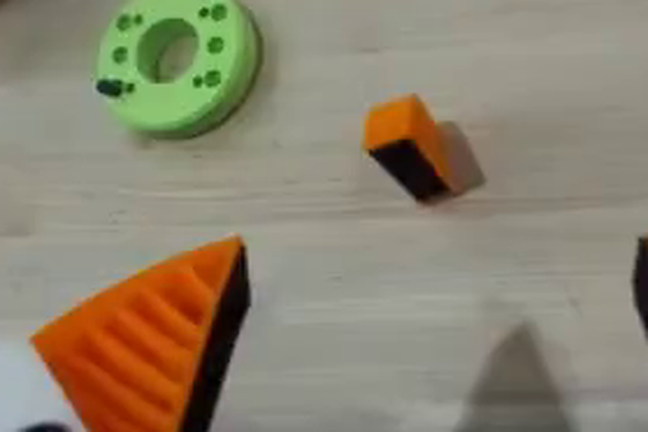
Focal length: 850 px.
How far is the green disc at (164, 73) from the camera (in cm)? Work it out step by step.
True size ≈ 8.8 cm
Edge pixels: (119, 119), (235, 2)
Apparent size = √((235 − 119)² + (119 − 2)²) = 165 px
Distance from the camera = focal length × true size ÷ apparent size = 850 × 8.8 ÷ 165 = 45.3 cm
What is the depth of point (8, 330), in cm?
46.2
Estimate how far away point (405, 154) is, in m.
0.356
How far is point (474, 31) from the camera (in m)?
0.437
